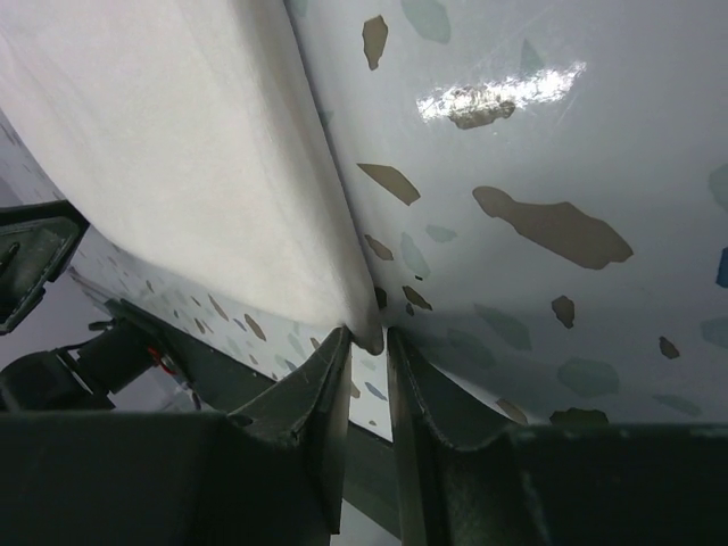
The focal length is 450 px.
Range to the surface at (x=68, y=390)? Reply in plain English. The range from the camera to the surface at (x=68, y=390) is 43.1 cm.
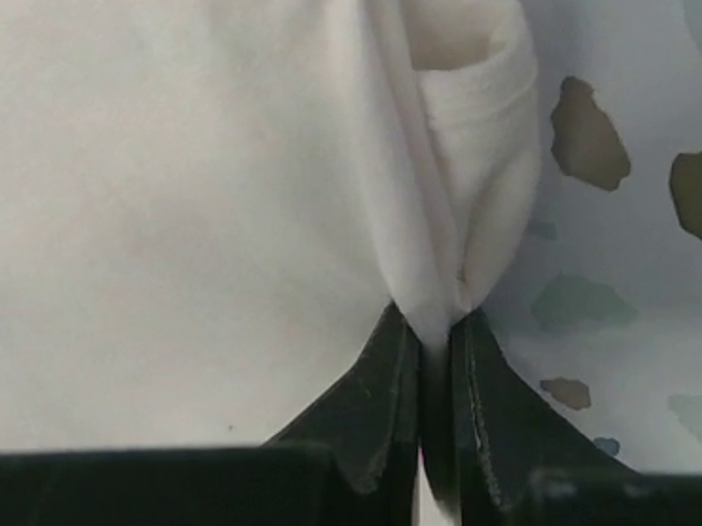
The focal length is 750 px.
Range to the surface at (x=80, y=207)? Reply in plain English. The range from the camera to the surface at (x=80, y=207) is 15.8 cm.
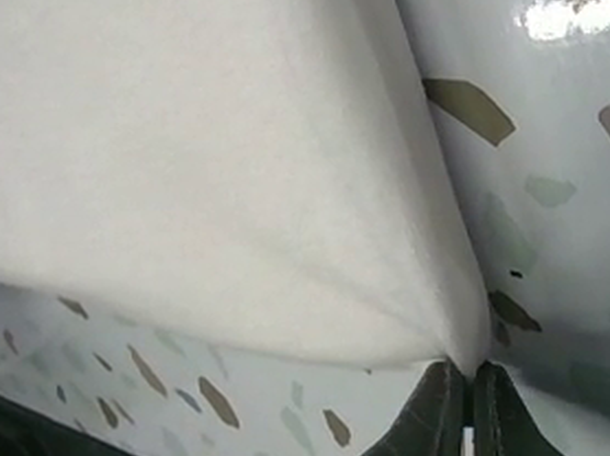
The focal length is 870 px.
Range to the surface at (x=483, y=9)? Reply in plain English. The range from the camera to the surface at (x=483, y=9) is 11.1 cm.
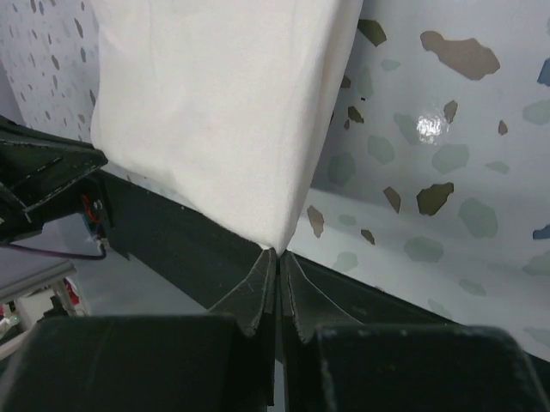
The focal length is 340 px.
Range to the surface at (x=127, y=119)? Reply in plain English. The range from the camera to the surface at (x=127, y=119) is 27.6 cm.
